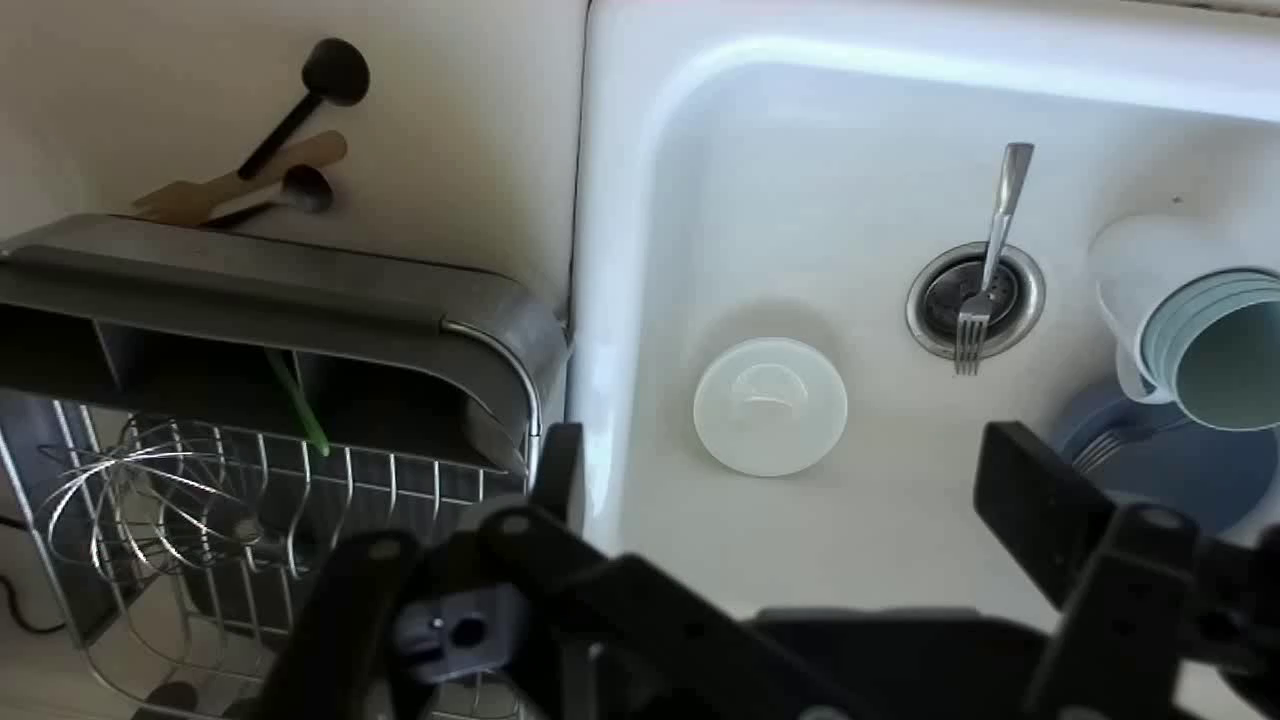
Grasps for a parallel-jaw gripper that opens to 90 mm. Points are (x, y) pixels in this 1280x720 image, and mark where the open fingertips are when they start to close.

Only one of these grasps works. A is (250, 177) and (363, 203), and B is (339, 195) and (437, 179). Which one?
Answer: A

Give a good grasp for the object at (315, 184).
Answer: [[285, 149], [329, 224]]

